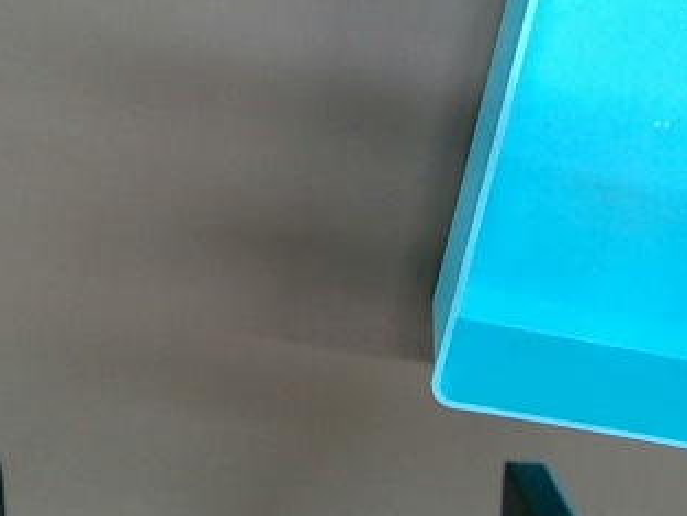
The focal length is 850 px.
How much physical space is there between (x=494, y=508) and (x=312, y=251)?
0.761 ft

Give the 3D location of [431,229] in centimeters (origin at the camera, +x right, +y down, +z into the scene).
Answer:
(5.6, -1.9, 54.7)

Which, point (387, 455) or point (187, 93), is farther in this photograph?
point (387, 455)

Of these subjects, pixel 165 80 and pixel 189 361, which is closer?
pixel 165 80

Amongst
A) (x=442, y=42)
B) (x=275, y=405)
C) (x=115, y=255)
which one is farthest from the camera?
(x=275, y=405)

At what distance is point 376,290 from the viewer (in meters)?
0.563

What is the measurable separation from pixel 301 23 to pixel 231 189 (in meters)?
0.114

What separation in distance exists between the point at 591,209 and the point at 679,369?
12.2 centimetres

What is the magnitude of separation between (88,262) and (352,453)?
22.4 cm

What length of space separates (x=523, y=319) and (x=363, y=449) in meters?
0.144

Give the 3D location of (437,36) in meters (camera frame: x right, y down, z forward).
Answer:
(0.056, -0.133, 0.503)

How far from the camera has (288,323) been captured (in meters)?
0.572

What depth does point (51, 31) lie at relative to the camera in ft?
1.643

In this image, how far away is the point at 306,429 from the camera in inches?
23.65

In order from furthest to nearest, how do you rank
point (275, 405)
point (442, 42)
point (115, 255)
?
point (275, 405)
point (115, 255)
point (442, 42)

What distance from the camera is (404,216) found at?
0.544 meters

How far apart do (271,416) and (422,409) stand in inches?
4.09

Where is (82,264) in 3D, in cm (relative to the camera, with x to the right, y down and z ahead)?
(-17.2, 0.4, 55.6)

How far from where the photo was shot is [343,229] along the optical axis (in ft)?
1.796

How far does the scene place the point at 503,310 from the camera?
572 mm

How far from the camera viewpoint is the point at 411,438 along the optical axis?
603mm

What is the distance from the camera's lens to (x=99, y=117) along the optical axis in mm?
520

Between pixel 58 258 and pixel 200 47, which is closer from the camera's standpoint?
pixel 200 47
